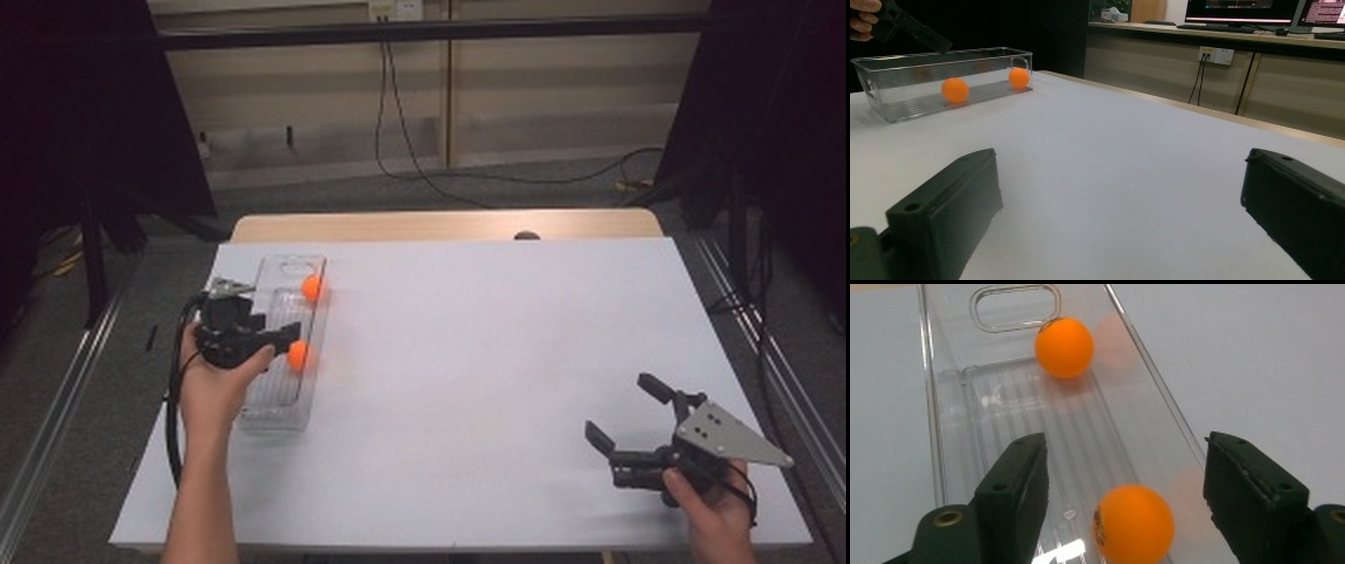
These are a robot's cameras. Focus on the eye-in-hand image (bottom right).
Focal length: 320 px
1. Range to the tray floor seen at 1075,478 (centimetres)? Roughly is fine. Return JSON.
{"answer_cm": 20}
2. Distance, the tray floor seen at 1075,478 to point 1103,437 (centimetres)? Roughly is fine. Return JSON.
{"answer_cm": 3}
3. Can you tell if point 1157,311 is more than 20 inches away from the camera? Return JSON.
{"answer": false}
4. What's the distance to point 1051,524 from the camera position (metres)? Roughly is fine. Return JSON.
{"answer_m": 0.18}
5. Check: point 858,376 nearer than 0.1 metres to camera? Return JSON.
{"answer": false}
